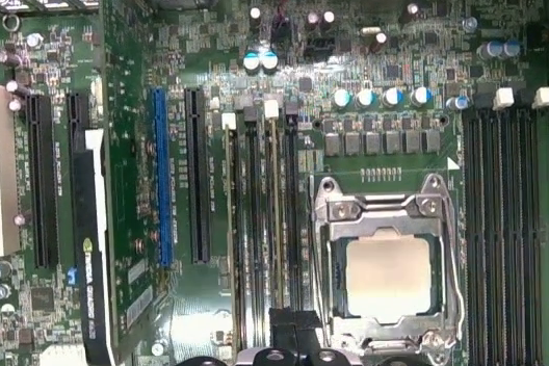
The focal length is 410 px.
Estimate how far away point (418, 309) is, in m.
0.21
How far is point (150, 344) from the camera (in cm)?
21.9
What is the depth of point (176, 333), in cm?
21.9
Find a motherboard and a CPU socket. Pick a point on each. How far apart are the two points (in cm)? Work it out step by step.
Motherboard: pixel (165, 177), depth ≈ 21.5 cm
CPU socket: pixel (387, 257), depth ≈ 21.0 cm
Difference in the image plane ≈ 12.1 cm
Depth difference = 21.5 - 21.0 = 0.5 cm
Total distance = √(difference in the image plane² + depth difference²) = √(12.1² + 0.5²) = 12.1 cm
